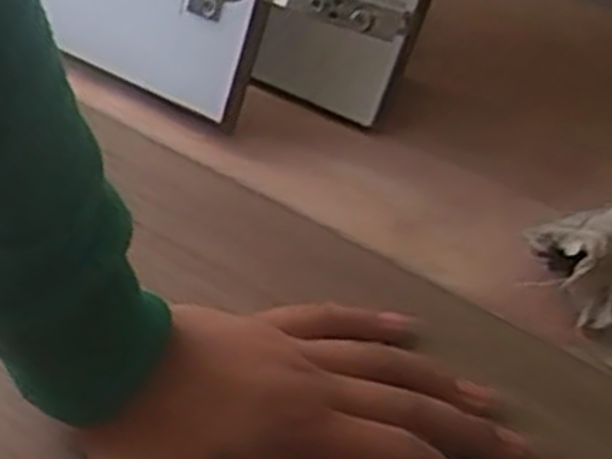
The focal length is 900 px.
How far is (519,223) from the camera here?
20.85 inches

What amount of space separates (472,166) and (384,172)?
0.05 meters

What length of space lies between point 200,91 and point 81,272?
0.25 m

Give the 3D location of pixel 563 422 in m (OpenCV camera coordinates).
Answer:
(0.101, 0.080, 0.400)

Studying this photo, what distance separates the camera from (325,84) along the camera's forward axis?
1.859 feet

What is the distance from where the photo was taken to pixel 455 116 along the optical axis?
61.6 centimetres

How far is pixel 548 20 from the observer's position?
71.7 cm

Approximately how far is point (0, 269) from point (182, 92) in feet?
0.91

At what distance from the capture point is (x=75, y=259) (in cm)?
30.6

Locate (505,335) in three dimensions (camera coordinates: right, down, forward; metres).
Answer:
(0.084, 0.048, 0.432)

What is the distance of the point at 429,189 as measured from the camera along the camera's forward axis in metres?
0.55

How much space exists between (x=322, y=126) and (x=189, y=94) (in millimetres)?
86

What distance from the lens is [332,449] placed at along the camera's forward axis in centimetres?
34.1

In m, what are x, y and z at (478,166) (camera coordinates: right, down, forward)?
(0.095, -0.035, 0.578)

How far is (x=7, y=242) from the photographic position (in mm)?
282

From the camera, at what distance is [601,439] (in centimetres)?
39.9
